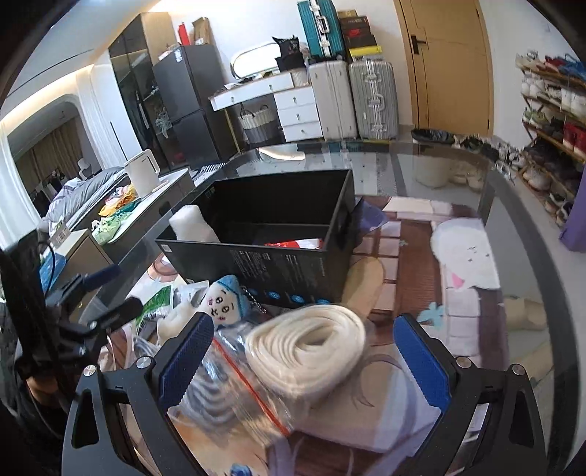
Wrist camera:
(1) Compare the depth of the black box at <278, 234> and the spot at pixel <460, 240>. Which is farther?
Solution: black box at <278, 234>
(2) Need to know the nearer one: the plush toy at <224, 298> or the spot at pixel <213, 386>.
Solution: spot at pixel <213, 386>
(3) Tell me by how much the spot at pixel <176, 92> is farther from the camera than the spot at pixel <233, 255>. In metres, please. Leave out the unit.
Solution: 1.413
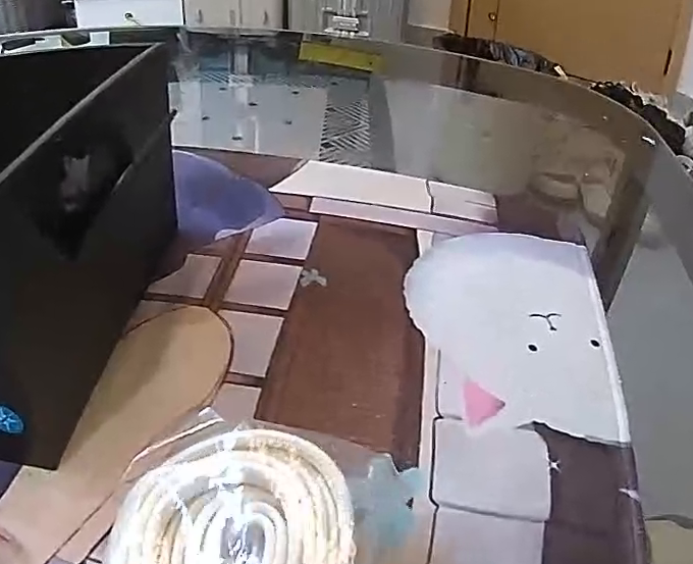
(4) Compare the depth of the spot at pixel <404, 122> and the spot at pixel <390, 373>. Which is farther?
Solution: spot at pixel <404, 122>
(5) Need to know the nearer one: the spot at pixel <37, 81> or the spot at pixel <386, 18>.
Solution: spot at pixel <37, 81>
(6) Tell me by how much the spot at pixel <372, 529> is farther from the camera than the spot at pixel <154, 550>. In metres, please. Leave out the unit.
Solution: 0.035
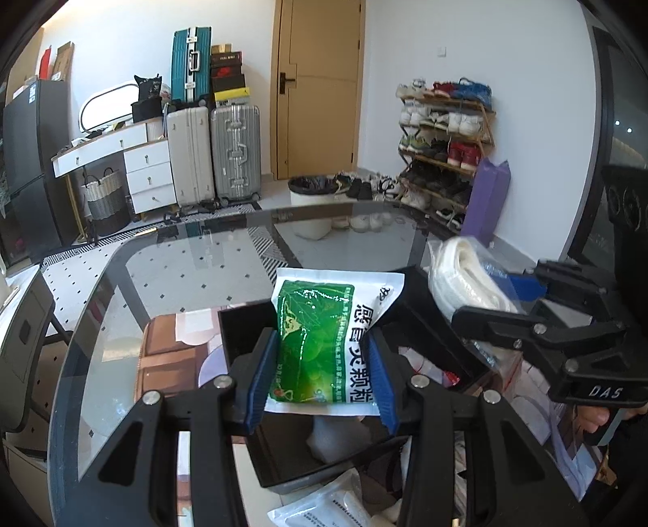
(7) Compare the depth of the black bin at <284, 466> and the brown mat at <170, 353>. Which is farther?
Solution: brown mat
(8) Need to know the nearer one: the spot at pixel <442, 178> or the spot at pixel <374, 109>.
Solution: spot at pixel <442, 178>
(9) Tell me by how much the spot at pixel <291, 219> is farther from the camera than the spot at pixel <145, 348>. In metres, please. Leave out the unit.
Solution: 0.294
